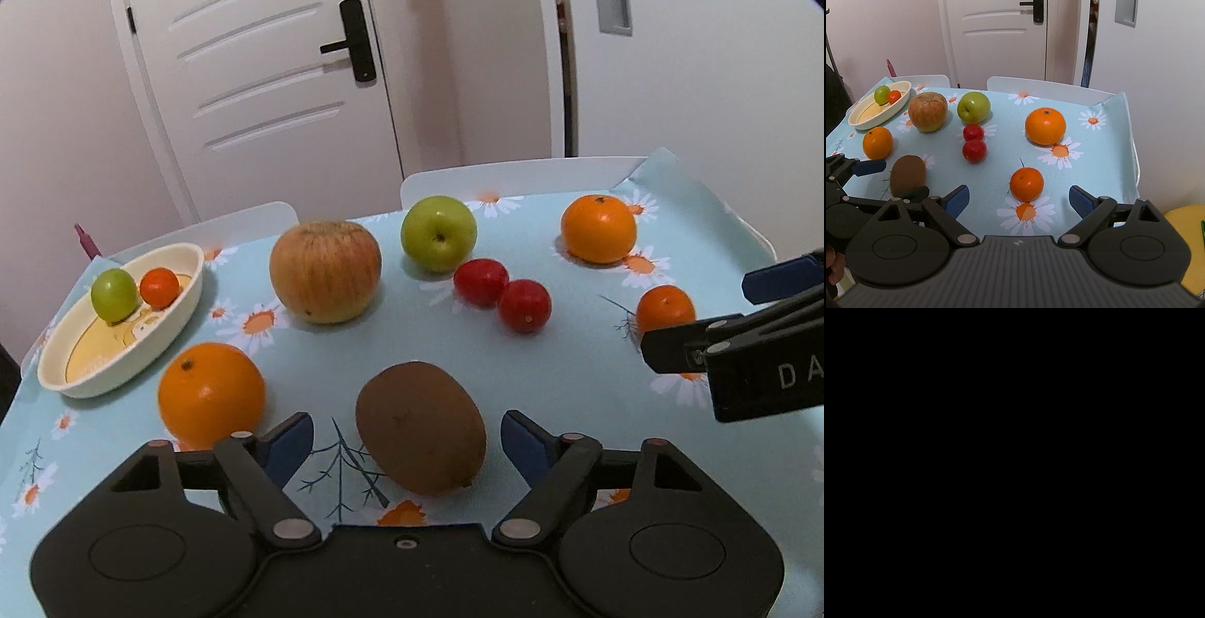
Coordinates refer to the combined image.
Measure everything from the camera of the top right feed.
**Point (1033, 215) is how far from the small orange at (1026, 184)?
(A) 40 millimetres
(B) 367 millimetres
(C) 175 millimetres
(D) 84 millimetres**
A

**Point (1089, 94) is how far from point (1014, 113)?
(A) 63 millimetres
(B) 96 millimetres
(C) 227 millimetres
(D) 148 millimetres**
D

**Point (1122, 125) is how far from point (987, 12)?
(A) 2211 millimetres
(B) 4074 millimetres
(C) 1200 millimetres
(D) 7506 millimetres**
C

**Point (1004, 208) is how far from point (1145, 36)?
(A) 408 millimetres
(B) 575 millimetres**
A

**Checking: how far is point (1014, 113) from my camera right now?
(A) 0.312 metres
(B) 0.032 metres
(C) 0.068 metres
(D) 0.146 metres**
A

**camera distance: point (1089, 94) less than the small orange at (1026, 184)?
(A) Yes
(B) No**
B

